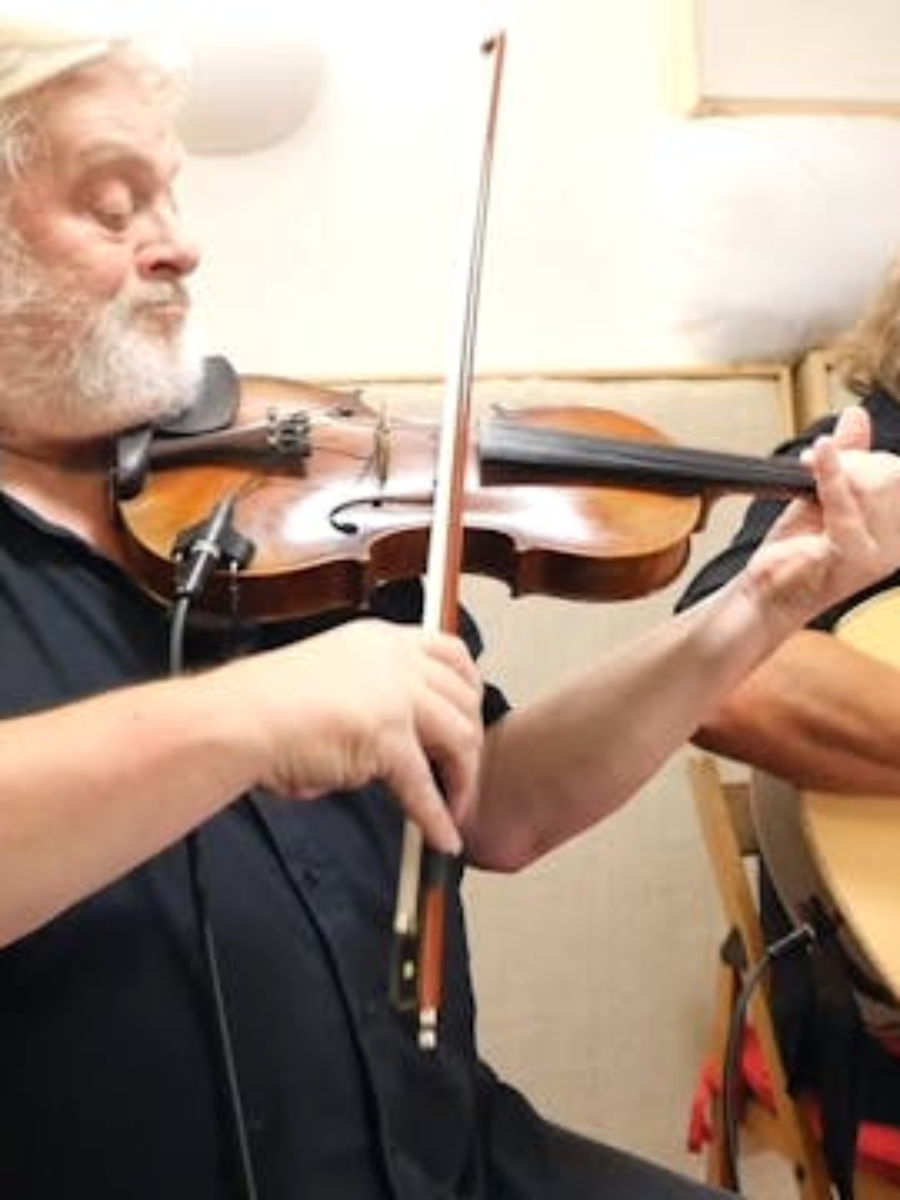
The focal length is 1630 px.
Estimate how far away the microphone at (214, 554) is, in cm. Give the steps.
Edge pixels: (236, 494), (178, 596)
Real size across the view ≈ 7.1 cm
Size in the image = sqrt((236 - 178)^2 + (596 - 494)^2) = 117 px
Depth = focal length * real size / size in the image = 1630 * 7.1 / 117 = 98.9 cm
